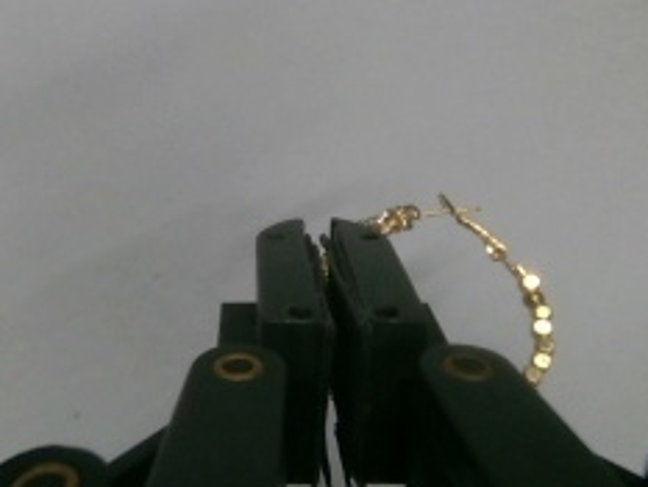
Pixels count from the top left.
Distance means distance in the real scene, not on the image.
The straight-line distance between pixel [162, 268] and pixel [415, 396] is 82 mm.
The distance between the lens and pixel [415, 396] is 77 mm.
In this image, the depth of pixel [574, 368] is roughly 144 mm.
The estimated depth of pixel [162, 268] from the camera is 140 mm.
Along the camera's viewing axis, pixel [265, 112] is 159 mm out.
